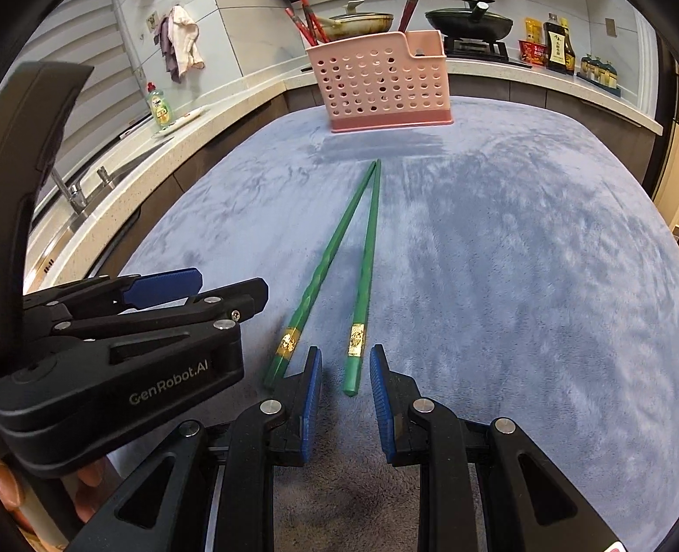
For my depth test, please say which of the spot at (438, 132) and the green dish-soap bottle @ (159, 106) is the farther object.
green dish-soap bottle @ (159, 106)
Tell me the distance from the viewpoint to the spot at (565, 356). (Unit: inches) A rough figure will do. Number only.
4
The spot at (148, 373) and the green dish-soap bottle @ (159, 106): distance, in inches? A rough figure will do. Number only.
44
Would you say the spot at (148, 373) lies more than 3.2 in from where the camera is? Write 1 for yes and 0 for no.
0
Taking depth into account, what's the distance between the spot at (347, 435) and the spot at (148, 210), in inches? A rough figure will do. Number only.
19
From the camera, how far is the spot at (301, 378), in inches? A rough figure will do. Number only.
4
